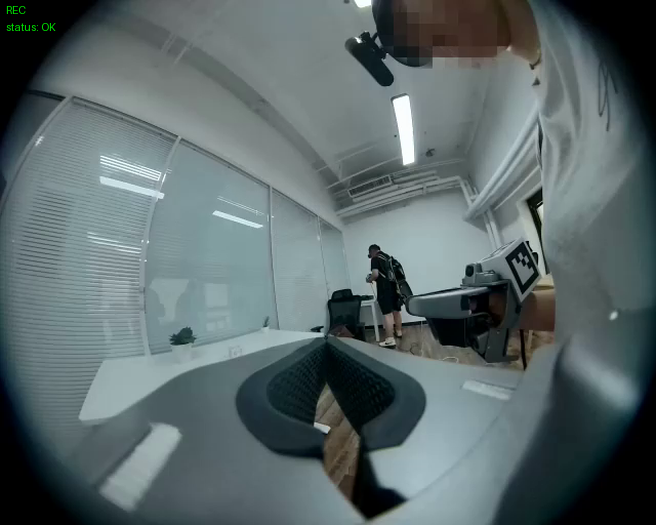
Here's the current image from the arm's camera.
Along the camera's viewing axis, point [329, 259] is 2.62m out.
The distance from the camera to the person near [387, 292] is 2.29m.
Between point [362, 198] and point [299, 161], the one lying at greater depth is point [362, 198].
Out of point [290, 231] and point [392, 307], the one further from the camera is point [392, 307].
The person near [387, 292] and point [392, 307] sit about 0.24m from each other.
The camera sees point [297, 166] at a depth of 2.27m.
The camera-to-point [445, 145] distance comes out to 2.05m.
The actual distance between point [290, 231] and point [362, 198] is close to 1.90m.
